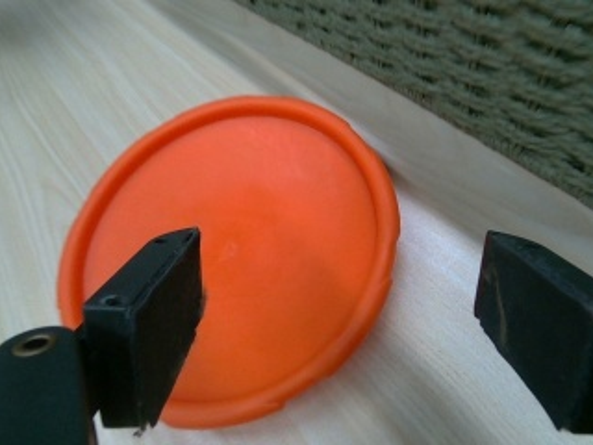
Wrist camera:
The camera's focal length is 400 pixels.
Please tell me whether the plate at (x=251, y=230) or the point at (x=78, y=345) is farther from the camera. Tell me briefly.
The plate at (x=251, y=230), I'd say.

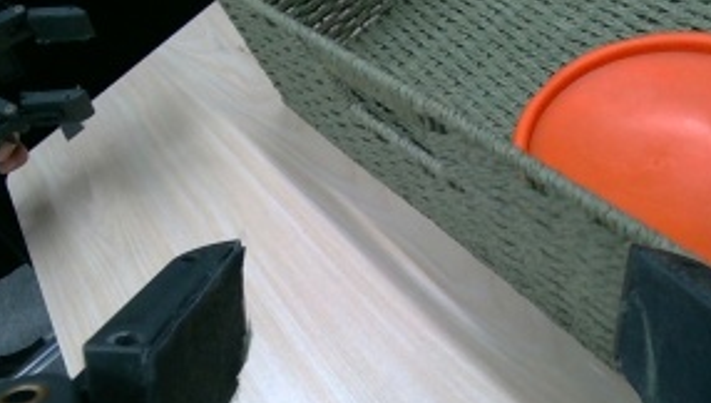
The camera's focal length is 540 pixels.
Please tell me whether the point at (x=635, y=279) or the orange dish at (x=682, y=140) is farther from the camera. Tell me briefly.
The orange dish at (x=682, y=140), I'd say.

